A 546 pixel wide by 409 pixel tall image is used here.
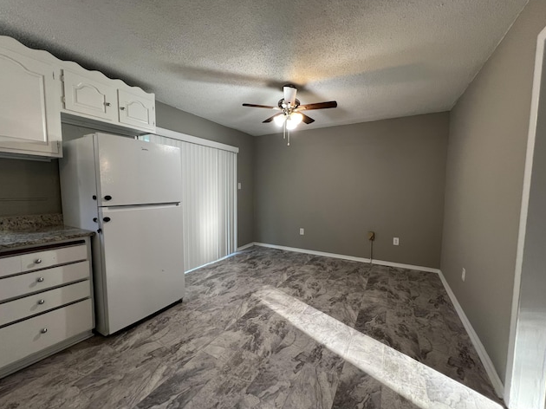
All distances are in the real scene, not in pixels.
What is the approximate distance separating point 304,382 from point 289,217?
324cm

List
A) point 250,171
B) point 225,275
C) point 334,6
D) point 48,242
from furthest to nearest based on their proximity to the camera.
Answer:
point 250,171 → point 225,275 → point 48,242 → point 334,6

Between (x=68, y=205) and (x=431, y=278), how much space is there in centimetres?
441

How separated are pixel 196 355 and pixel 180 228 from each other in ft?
4.12

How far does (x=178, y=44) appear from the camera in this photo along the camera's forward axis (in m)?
1.82

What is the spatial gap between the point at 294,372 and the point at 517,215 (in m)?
1.74

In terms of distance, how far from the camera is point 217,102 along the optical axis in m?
3.01

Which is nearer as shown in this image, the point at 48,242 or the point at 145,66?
the point at 48,242

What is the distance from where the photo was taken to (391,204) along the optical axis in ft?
12.3

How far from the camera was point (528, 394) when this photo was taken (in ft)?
4.32

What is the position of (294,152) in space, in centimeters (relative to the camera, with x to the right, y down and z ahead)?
(42, -103, 450)

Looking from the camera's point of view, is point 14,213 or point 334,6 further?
point 14,213

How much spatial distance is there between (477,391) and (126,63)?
3693 mm

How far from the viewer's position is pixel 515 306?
1.32 metres

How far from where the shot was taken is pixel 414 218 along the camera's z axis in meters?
3.59

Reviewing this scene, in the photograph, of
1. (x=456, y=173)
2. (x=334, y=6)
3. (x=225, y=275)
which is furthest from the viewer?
(x=225, y=275)

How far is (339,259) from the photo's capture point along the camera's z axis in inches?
162

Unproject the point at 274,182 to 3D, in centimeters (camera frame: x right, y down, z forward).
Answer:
(3, -46, 476)

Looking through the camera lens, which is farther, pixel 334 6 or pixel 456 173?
pixel 456 173

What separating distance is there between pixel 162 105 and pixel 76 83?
1.13 metres

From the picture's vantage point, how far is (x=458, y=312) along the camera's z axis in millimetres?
2332

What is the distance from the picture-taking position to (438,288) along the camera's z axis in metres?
2.95

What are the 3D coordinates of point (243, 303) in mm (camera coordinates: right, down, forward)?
(-336, 1119, 2577)
